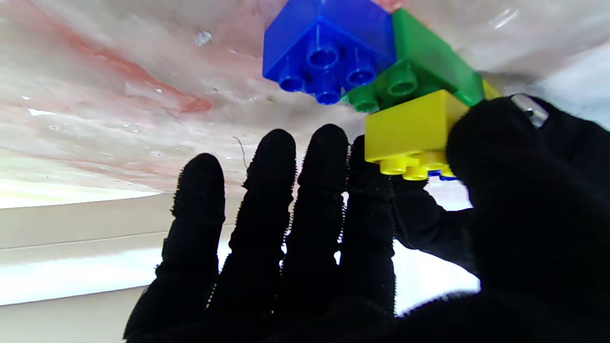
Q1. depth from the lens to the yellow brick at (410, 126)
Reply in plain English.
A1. The range from the camera to the yellow brick at (410, 126) is 88 mm.

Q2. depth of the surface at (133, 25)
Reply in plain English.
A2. The range from the camera to the surface at (133, 25) is 93 mm.

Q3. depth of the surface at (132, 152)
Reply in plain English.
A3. The range from the camera to the surface at (132, 152) is 234 mm.

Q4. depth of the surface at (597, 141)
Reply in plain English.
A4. The range from the camera to the surface at (597, 141) is 102 mm.

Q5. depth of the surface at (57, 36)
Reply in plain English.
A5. The range from the camera to the surface at (57, 36) is 97 mm.

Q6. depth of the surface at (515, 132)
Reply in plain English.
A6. The range from the camera to the surface at (515, 132) is 67 mm.

